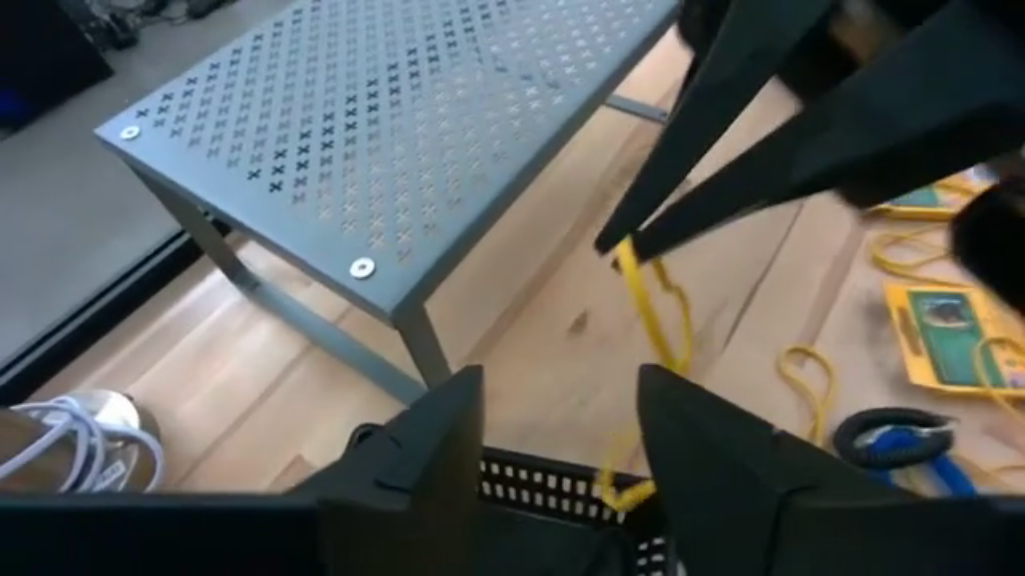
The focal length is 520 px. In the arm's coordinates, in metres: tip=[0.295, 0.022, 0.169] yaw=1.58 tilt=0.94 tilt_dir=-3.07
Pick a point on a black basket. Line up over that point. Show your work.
Black basket: at (550, 527)
Where the gripper would land: (569, 531)
Gap right in the image ≈ -0.010 m
Gap up in the image ≈ 0.002 m
Image right, in the arm's axes = (cos(yaw), sin(yaw)) = (cos(1.58), sin(1.58)) = (-0.009, 1.000)
Image up, in the arm's axes = (-sin(yaw), cos(yaw)) = (-1.000, -0.009)
Move = gap right × image right + gap up × image up = -0.010 × (-0.009, 1.000) + 0.002 × (-1.000, -0.009) = (-0.002, -0.010) m
Target = tip + move = (0.295, 0.022) + (-0.002, -0.010) = (0.293, 0.012) m
Length of the move = √((-0.002)² + (-0.010)²) = 0.010 m
Lined up before the move (within 0.02 m)? 0.010 < 0.02, so yes
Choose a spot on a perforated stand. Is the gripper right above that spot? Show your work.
Perforated stand: at (361, 130)
Where the gripper would land: (569, 531)
Gap right in the image ≈ -0.090 m
Gap up in the image ≈ 0.158 m
Image right, in the arm's axes = (cos(yaw), sin(yaw)) = (cos(1.58), sin(1.58)) = (-0.009, 1.000)
Image up, in the arm's axes = (-sin(yaw), cos(yaw)) = (-1.000, -0.009)
Move = gap right × image right + gap up × image up = -0.090 × (-0.009, 1.000) + 0.158 × (-1.000, -0.009) = (-0.157, -0.091) m
Target = tip + move = (0.295, 0.022) + (-0.157, -0.091) = (0.138, -0.069) m
Length of the move = √((-0.157)² + (-0.091)²) = 0.181 m
Lined up (within 0.02 m)? 0.181 ≥ 0.02, so no
